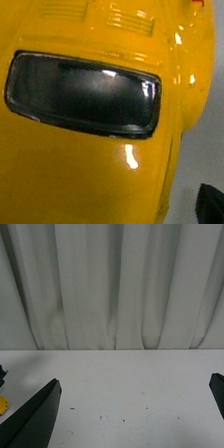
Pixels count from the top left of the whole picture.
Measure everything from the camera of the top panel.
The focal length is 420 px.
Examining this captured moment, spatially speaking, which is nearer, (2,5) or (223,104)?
(2,5)

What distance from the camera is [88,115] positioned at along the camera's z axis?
72 millimetres

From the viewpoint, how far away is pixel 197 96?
83mm

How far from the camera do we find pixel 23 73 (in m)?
0.072

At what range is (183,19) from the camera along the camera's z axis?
81 millimetres

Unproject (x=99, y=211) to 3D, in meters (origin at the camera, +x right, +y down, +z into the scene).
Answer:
(-0.002, 0.018, 0.076)

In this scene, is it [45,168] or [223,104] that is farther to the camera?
[223,104]

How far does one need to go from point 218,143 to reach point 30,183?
0.180 feet

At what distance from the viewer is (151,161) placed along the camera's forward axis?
0.075m

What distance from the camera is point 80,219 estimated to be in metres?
0.077

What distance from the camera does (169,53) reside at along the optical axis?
0.077 meters

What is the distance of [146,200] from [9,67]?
3.4 cm

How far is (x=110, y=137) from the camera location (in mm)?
72

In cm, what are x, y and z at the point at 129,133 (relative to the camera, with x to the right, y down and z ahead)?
(0.3, 0.4, 7.2)

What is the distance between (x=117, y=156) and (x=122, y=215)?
11 mm
